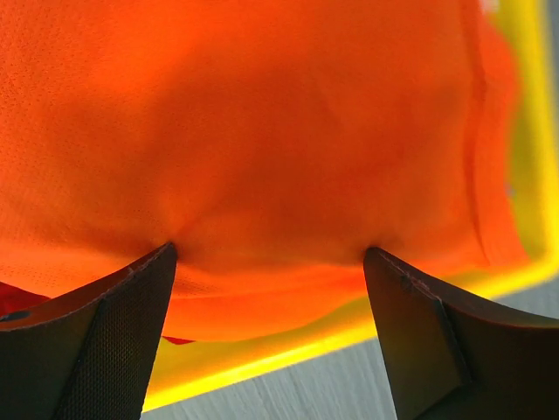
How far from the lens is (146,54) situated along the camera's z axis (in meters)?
0.12

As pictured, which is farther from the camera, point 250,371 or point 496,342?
point 250,371

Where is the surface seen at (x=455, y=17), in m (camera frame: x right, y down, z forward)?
(0.070, -0.078, 0.136)

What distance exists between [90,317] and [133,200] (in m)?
0.07

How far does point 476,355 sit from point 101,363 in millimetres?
87

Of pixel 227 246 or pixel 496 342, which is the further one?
pixel 227 246

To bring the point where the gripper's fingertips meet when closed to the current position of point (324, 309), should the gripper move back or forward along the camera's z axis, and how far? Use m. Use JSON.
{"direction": "forward", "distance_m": 0.029}

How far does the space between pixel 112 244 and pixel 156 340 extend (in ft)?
0.15

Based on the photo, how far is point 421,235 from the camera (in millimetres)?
162

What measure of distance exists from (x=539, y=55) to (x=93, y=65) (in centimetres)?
19.2

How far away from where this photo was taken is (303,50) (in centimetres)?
13.1

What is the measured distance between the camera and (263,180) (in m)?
0.14

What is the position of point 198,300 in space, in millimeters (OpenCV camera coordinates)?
(-38, 41, 160)

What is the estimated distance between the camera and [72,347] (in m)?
0.07

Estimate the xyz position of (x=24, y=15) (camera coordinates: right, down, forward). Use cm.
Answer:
(-8.5, -6.5, 11.3)

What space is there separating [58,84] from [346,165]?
0.11m

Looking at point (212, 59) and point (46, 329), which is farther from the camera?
point (212, 59)

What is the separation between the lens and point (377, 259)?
133 mm

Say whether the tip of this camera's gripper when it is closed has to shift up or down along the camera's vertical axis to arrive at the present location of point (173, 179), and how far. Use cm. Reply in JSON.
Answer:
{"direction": "up", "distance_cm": 3.1}

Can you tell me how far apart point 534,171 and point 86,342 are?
0.21 m

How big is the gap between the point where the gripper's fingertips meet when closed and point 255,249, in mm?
8

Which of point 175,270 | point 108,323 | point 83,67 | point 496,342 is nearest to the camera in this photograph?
point 496,342

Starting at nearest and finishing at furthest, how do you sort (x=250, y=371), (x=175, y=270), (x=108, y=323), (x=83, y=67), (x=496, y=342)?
(x=496, y=342) → (x=108, y=323) → (x=83, y=67) → (x=175, y=270) → (x=250, y=371)

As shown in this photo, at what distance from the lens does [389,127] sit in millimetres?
145

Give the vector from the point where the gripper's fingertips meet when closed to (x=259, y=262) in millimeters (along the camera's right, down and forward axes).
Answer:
(-6, 4, 3)

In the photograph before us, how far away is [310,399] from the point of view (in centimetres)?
28.7

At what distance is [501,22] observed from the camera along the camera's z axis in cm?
15.4
